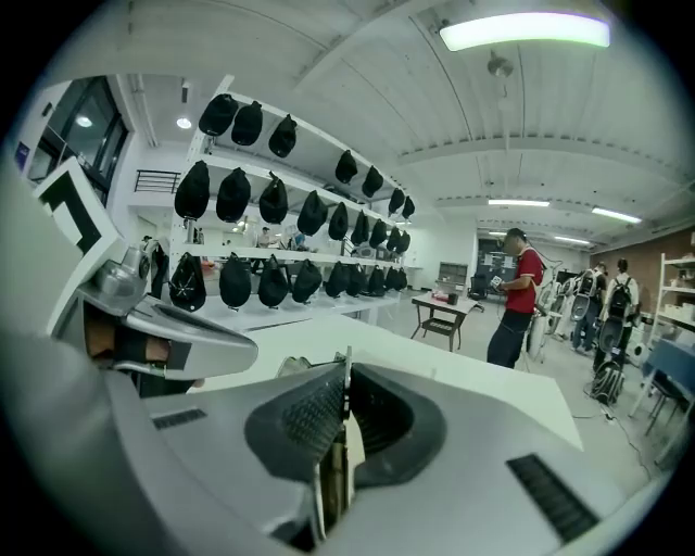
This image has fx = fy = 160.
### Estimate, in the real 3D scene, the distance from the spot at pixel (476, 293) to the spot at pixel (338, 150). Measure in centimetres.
They're about 528.3 centimetres apart.

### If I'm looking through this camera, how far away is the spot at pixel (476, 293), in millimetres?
Its depth is about 4288 millimetres.

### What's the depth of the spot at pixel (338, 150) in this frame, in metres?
That's 1.031 metres.

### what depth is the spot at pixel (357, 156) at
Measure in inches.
That's 43.8 inches.

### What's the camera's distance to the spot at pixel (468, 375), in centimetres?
About 32.0 centimetres from the camera.

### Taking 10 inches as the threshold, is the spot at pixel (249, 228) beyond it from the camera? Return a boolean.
True

